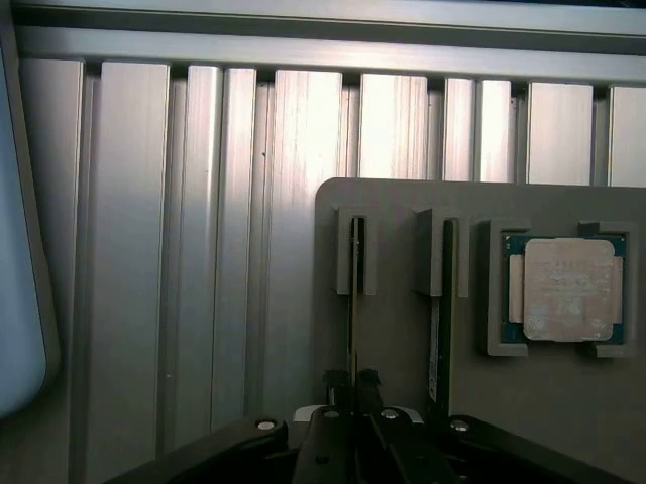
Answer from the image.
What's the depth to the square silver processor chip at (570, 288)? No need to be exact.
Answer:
6 inches.
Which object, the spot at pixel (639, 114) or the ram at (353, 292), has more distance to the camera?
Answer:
The spot at pixel (639, 114).
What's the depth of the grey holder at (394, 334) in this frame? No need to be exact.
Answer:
7 inches.
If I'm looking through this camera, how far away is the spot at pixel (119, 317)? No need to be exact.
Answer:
7 inches.
